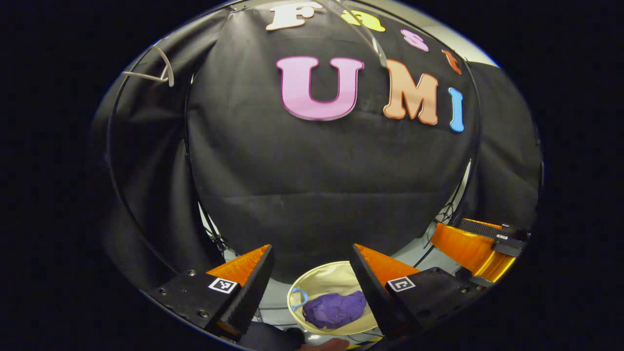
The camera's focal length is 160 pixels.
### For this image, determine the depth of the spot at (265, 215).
It's 52.7 cm away.

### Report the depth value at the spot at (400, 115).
The camera is 46.5 cm from the spot at (400, 115).

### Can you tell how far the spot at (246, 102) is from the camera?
The depth is 41.8 cm.

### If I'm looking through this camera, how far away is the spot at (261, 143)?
46.7 cm or so.

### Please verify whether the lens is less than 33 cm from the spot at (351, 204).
No.

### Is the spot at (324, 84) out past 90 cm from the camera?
No.

